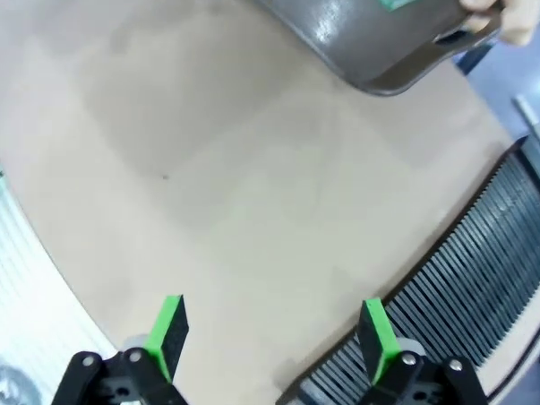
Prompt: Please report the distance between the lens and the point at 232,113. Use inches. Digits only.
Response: 14.3

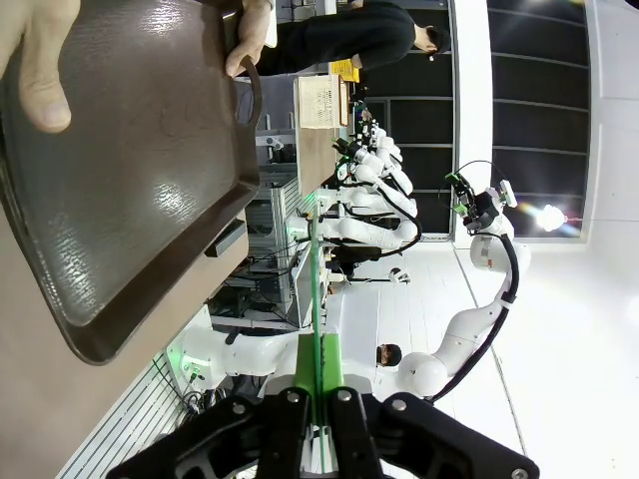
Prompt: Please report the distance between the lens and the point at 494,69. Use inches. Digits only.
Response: 183.5

